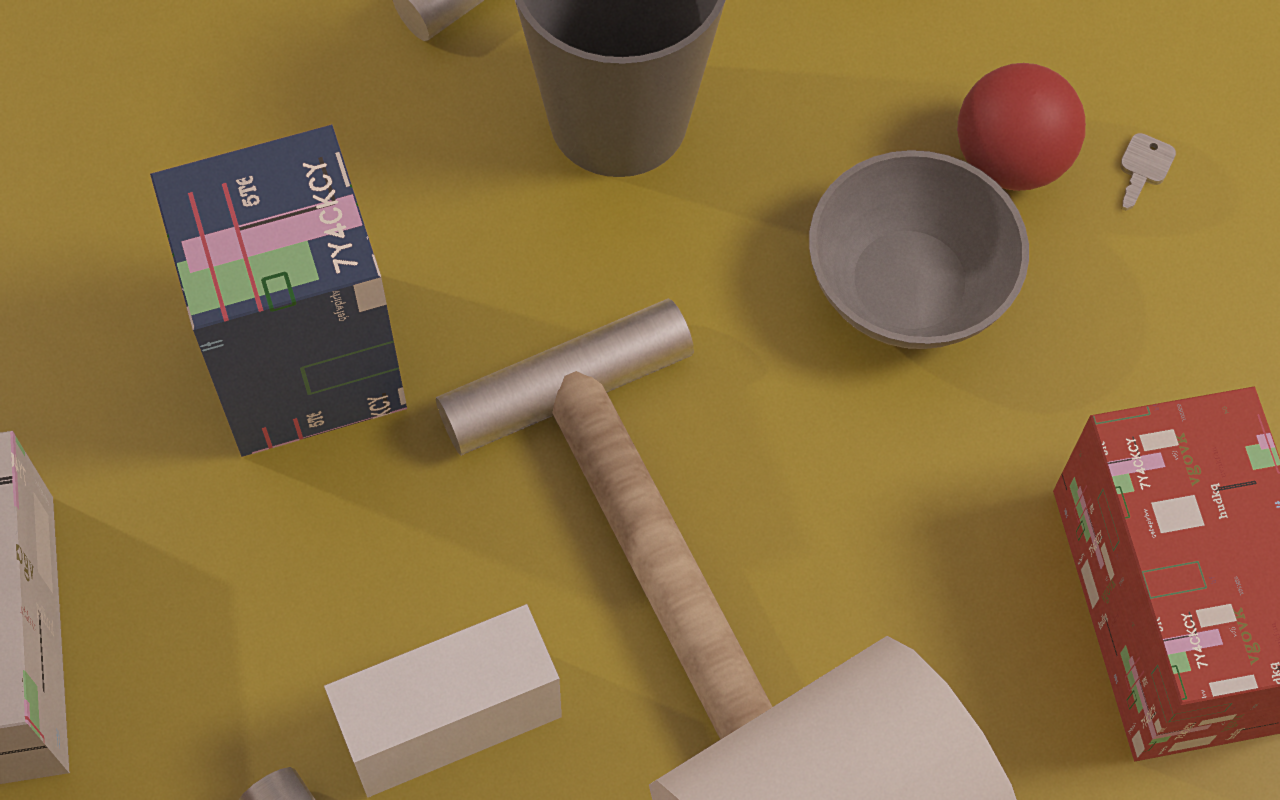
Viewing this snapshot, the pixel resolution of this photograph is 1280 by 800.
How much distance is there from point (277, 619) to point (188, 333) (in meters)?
0.141

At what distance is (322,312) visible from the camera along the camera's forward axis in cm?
83.3

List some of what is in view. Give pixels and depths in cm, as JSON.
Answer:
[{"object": "box", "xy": [1181, 566], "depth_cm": 82.3}, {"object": "hammer", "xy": [621, 483], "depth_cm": 89.3}]

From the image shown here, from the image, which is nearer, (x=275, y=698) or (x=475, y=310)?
(x=275, y=698)

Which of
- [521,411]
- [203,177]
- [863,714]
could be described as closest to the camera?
[863,714]

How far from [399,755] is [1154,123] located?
0.458 m

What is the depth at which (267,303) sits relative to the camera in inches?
32.19

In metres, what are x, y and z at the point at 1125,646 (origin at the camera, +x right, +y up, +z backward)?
(0.193, -0.098, -0.856)

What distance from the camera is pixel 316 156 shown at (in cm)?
84.5

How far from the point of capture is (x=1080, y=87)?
1.009 metres

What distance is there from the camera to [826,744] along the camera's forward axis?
17.28 inches

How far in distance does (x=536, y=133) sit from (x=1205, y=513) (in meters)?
0.353

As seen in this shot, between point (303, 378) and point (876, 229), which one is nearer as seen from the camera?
point (303, 378)

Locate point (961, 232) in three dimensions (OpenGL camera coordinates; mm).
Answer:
(144, 75, -964)

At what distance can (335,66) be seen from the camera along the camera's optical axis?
1007 millimetres

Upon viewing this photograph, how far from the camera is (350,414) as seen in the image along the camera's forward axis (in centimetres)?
92.0

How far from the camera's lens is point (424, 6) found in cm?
99.3

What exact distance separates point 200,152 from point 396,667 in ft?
0.944
